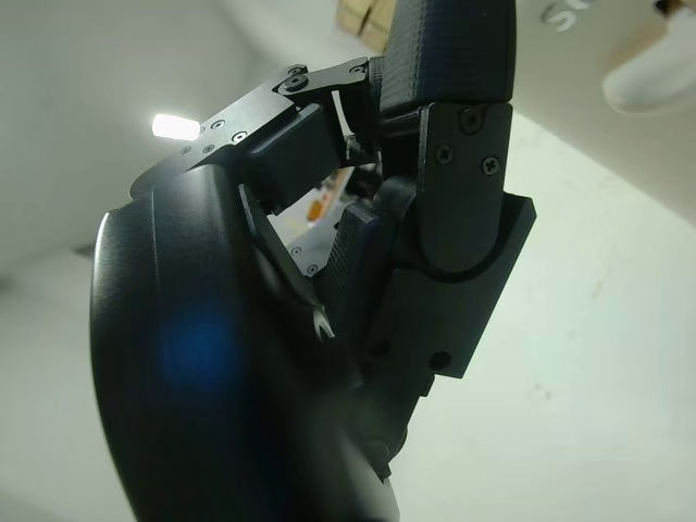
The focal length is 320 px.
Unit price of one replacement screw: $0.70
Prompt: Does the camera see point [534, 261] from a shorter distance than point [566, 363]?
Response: No.

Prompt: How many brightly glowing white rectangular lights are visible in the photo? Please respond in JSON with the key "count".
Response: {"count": 1}

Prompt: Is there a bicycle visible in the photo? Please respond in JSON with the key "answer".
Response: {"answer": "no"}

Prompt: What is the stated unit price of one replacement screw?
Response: $0.70

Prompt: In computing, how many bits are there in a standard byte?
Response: Eight bits

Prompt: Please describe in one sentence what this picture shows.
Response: The picture shows a close view of a dark mechanical gripper with jointed, screwed-together parts, set against a pale, blurry background.

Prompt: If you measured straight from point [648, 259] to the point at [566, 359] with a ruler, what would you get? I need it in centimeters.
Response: 7.7

